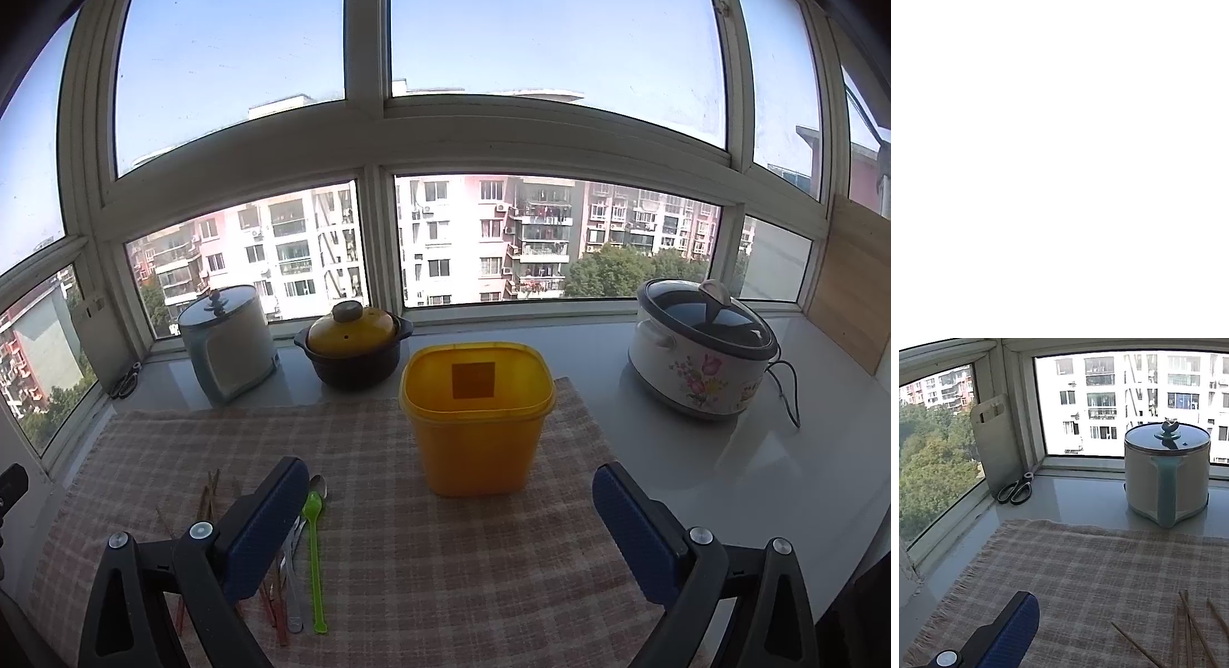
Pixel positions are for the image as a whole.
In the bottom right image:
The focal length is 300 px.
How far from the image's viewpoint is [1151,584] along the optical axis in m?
0.428

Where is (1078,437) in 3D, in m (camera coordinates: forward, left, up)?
(0.805, -0.035, 0.177)

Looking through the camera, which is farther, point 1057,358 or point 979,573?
point 1057,358

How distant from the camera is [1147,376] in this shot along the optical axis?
0.640 metres

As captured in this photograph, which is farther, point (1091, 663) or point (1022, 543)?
point (1022, 543)

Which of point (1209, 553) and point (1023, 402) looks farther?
point (1023, 402)

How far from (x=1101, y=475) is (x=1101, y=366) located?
0.276m

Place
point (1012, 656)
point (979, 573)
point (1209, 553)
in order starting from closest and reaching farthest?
point (1012, 656) → point (1209, 553) → point (979, 573)

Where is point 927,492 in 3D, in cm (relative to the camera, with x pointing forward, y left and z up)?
(63.5, 31.5, 2.4)

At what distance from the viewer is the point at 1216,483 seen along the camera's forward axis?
2.110ft

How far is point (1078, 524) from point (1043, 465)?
29.6cm

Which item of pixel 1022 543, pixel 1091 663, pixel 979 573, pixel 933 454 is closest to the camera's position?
pixel 1091 663

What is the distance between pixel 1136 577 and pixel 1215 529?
19.0 centimetres

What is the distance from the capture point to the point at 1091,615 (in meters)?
0.404

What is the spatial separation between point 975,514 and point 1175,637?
526 mm

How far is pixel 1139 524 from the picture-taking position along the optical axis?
0.564m

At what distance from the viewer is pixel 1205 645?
1.024 feet

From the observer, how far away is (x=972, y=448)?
74.6cm

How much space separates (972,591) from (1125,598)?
26.3 centimetres

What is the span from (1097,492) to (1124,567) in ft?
0.851

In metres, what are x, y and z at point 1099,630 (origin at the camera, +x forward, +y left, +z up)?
(0.381, -0.040, -0.171)

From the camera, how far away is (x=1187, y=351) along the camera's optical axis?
56.6cm

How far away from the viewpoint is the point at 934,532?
628mm
